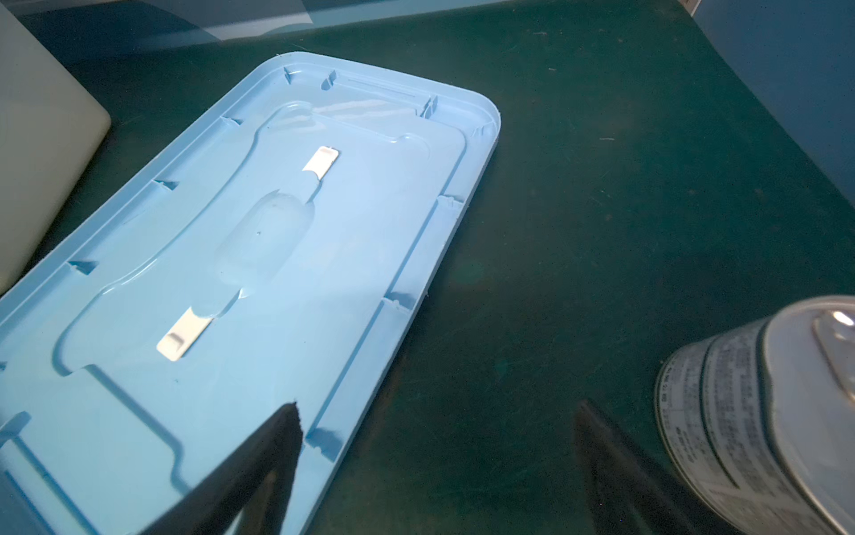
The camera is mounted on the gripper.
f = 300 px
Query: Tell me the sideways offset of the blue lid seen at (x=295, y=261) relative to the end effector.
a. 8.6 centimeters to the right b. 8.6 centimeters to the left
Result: b
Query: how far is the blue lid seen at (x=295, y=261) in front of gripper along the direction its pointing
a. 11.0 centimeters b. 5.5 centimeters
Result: a
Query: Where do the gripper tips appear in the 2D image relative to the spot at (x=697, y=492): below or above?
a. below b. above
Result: b
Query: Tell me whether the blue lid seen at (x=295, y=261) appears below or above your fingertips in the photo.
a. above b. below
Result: a
